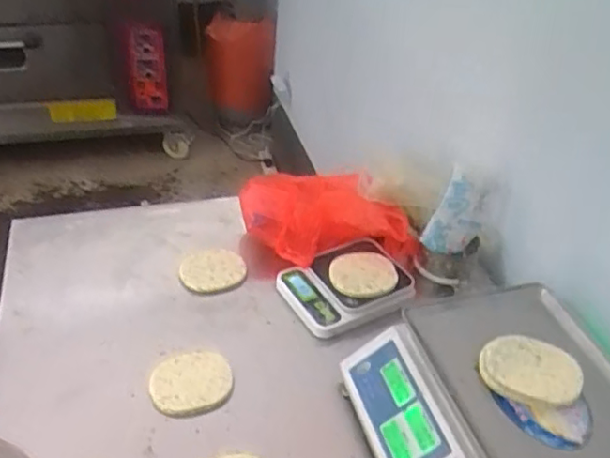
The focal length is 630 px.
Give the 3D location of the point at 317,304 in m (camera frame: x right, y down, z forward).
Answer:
(0.020, 0.119, 0.990)

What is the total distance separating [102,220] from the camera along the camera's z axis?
1.20 metres

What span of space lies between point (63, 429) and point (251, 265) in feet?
1.41

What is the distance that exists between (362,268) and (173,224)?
370mm

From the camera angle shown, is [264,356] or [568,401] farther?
[264,356]

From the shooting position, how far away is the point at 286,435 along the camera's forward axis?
0.82 m

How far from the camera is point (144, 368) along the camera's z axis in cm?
88.8

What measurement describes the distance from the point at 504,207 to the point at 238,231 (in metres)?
0.48

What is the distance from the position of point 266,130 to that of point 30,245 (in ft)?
6.26

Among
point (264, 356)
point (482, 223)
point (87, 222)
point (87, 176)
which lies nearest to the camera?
point (264, 356)

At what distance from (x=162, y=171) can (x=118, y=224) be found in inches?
66.03

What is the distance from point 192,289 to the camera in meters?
1.04

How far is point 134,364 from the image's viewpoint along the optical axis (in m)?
0.89

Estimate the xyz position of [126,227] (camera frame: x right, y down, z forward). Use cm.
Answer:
(-33.5, -0.3, 117.4)

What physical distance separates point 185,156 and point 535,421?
7.881 feet

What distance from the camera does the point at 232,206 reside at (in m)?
1.22

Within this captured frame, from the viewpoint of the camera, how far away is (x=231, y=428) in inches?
32.47

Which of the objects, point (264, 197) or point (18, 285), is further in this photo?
point (264, 197)

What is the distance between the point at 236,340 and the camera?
0.95 m

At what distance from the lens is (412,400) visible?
795mm

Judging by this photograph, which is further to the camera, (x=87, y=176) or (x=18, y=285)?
(x=87, y=176)

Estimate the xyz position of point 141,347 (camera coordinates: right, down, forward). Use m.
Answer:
(-0.241, 0.175, 0.923)

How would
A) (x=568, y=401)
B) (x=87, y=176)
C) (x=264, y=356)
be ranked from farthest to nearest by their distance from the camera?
(x=87, y=176), (x=264, y=356), (x=568, y=401)
